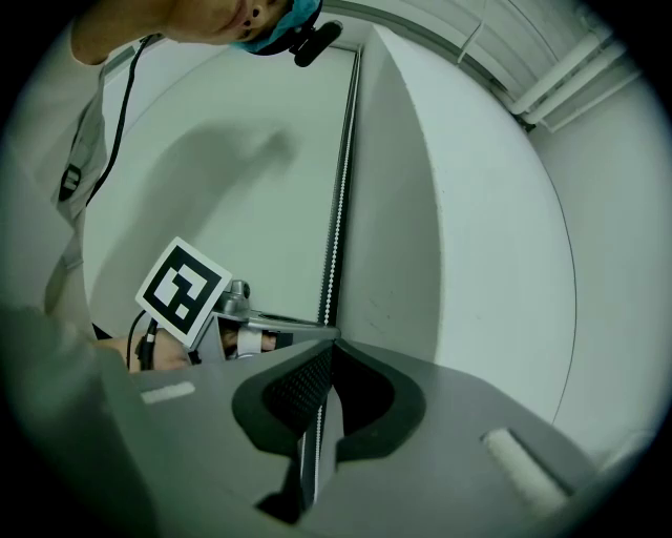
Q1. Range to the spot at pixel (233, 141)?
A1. 23.4 cm

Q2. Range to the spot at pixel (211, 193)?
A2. 21.0 cm

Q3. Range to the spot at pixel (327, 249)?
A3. 23.7 cm

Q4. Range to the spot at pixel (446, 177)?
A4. 6.8 cm

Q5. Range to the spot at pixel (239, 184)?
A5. 22.3 cm

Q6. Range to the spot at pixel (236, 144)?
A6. 23.4 cm

